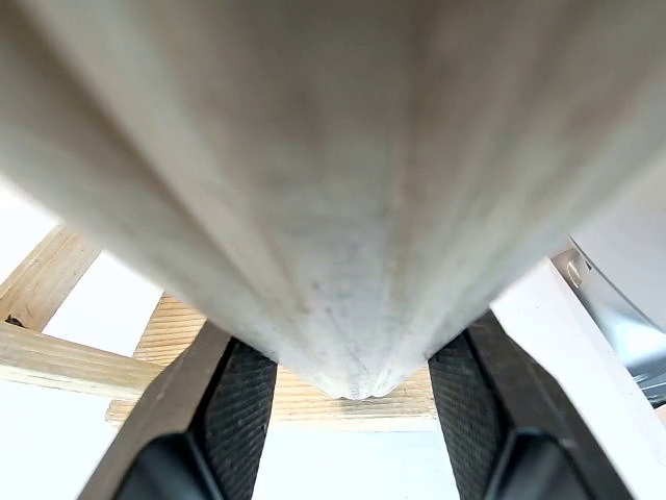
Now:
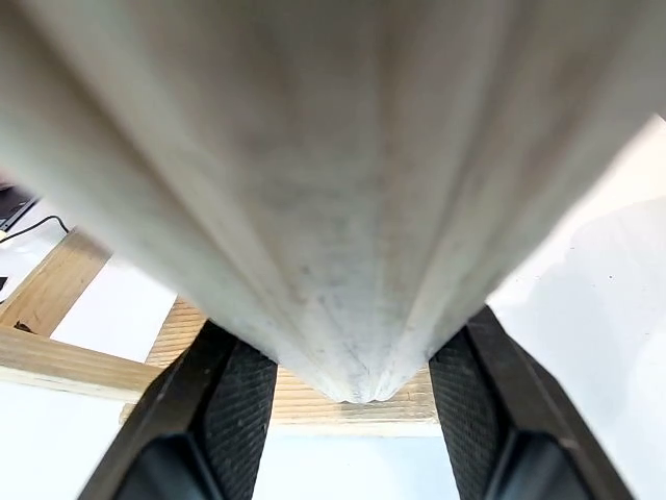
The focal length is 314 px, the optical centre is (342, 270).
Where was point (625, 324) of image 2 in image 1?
hidden
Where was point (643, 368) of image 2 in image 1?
hidden
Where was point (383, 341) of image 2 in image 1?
moved
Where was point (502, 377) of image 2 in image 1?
on the gripper
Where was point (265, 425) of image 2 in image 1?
on the gripper
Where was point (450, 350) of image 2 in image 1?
on the gripper
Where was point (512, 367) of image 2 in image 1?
on the gripper
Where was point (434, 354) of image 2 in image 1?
on the gripper
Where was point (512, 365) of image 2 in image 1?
on the gripper
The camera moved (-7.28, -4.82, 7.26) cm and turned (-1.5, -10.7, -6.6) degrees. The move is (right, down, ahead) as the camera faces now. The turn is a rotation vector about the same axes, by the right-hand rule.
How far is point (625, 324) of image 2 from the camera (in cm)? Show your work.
Same point in image 1: hidden, so can't triangulate
Depth ≈ 20.0 cm
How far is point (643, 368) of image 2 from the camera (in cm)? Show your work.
Same point in image 1: hidden, so can't triangulate
Depth ≈ 18.3 cm
